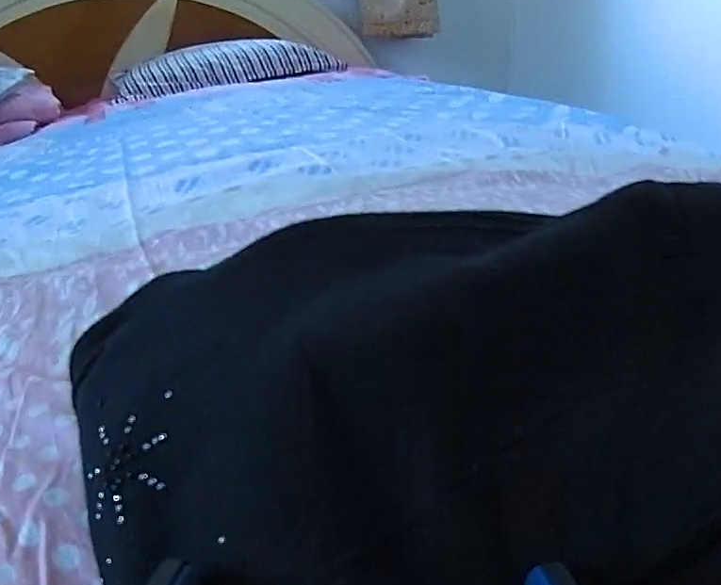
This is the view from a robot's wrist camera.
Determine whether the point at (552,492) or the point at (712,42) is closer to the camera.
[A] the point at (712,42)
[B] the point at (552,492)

B

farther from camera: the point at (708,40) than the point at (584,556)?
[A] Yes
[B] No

A

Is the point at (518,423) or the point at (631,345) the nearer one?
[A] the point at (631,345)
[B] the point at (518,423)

B

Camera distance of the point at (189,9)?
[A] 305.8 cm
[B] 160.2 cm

B

